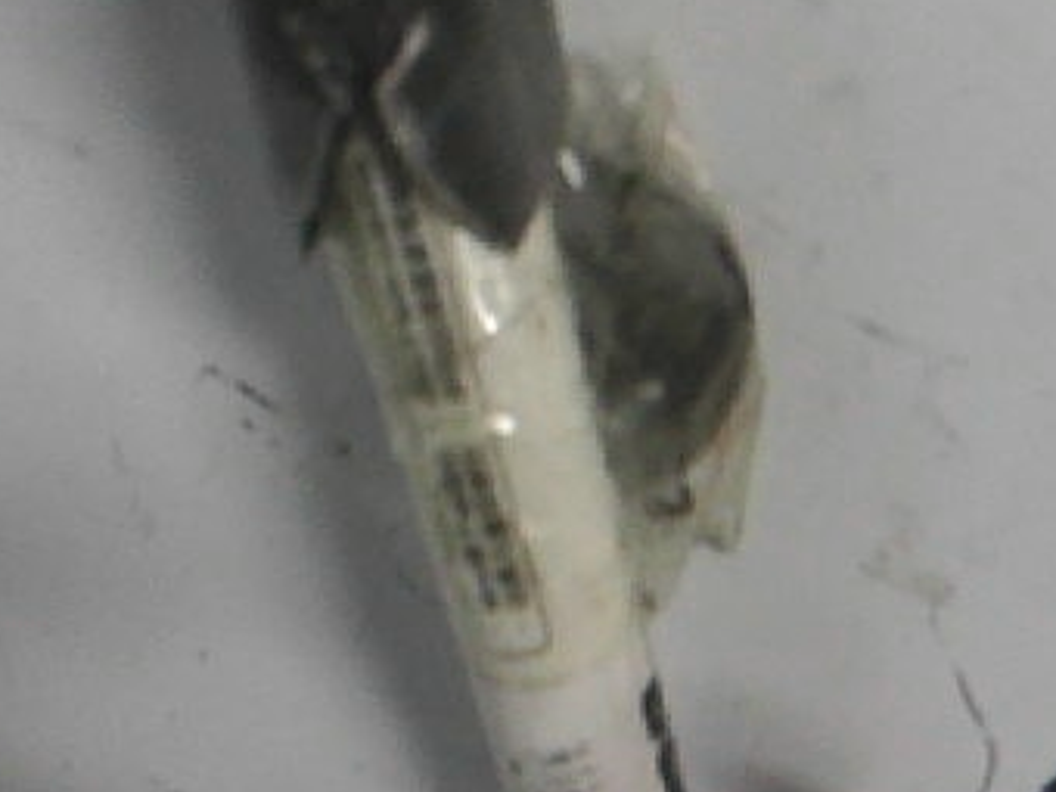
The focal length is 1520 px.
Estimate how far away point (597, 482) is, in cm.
11.5
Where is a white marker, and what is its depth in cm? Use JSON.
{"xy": [467, 321], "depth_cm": 10.5}
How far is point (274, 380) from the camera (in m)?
0.14
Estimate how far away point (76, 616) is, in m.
0.15
